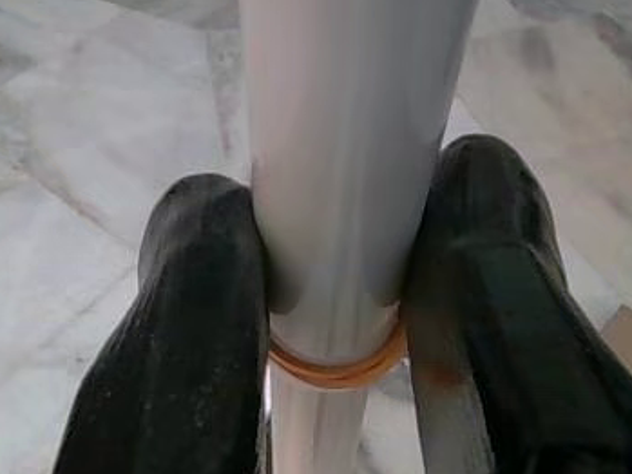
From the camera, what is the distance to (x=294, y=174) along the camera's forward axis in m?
0.08

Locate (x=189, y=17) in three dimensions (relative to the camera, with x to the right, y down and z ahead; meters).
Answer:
(-0.231, -0.400, 1.302)

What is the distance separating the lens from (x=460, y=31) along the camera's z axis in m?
0.07

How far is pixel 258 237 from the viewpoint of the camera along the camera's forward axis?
0.08m

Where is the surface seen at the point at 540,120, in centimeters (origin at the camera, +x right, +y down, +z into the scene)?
(36.5, -19.2, 120.9)

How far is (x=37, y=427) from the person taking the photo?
0.82 m

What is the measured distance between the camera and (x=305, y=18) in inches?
2.44

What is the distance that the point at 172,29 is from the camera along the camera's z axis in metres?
1.27

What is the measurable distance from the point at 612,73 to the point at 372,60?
1.37 m

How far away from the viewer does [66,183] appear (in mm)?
1034

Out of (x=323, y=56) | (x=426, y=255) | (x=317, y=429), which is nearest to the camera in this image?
(x=323, y=56)

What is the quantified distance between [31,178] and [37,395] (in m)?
0.34

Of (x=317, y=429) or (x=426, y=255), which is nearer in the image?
(x=426, y=255)

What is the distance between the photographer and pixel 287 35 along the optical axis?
0.210 feet

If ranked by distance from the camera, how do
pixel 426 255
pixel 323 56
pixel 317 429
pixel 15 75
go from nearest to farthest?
pixel 323 56 < pixel 426 255 < pixel 317 429 < pixel 15 75

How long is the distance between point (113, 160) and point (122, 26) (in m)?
0.33

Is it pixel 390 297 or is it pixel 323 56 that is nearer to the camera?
pixel 323 56

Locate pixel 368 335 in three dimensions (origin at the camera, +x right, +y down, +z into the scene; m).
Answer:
(0.007, 0.013, 0.101)

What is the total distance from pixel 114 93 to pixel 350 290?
1.14 m

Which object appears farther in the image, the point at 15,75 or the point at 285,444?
the point at 15,75

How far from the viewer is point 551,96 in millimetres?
1251

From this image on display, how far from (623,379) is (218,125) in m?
1.10
